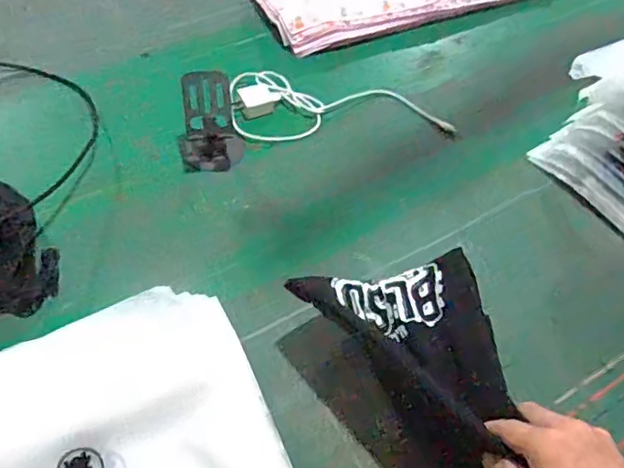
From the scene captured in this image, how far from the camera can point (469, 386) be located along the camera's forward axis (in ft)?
1.747

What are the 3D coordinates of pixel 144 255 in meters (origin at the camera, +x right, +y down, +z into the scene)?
(-0.190, 0.024, 0.671)

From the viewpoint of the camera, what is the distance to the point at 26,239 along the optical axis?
2.158 ft

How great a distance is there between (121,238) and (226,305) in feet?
0.515

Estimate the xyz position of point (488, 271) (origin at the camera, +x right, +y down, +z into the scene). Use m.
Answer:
(0.200, 0.043, 0.671)

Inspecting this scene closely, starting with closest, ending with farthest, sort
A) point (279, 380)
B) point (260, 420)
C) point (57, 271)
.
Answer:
point (260, 420) < point (279, 380) < point (57, 271)

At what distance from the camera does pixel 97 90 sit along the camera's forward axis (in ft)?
2.726

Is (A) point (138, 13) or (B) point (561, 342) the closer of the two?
(B) point (561, 342)

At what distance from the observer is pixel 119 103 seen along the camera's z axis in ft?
2.667

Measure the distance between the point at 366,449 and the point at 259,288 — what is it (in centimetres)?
20.2

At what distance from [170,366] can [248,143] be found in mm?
341

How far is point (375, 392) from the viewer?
56.2cm

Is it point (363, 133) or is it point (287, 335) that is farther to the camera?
point (363, 133)

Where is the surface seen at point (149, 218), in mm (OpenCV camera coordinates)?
(-193, -18, 699)

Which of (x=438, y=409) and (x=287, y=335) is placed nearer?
(x=438, y=409)

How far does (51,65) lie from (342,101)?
16.88 inches

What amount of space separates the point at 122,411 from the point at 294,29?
23.95 inches

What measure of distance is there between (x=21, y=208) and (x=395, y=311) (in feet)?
1.435

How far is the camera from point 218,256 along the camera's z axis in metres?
0.670

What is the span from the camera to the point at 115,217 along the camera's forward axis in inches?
27.45

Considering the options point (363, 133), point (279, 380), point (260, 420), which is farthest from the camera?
point (363, 133)

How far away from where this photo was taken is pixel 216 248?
67.7 centimetres

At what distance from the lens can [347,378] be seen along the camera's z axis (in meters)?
0.573
